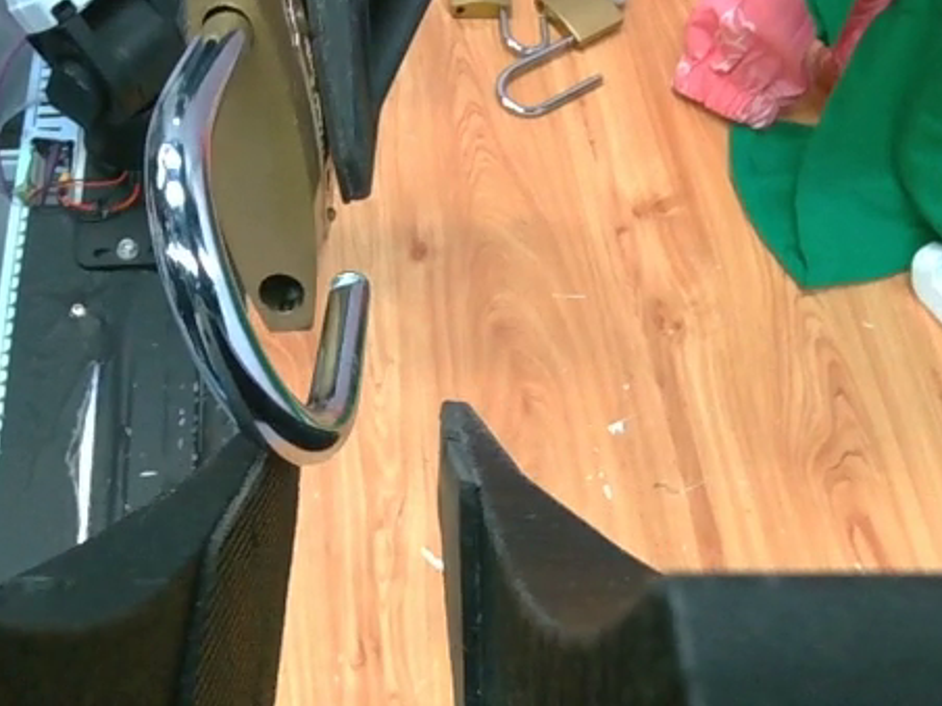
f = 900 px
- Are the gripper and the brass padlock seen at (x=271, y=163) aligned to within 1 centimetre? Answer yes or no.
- No
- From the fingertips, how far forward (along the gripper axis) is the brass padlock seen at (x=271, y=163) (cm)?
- 3.8 centimetres or so.
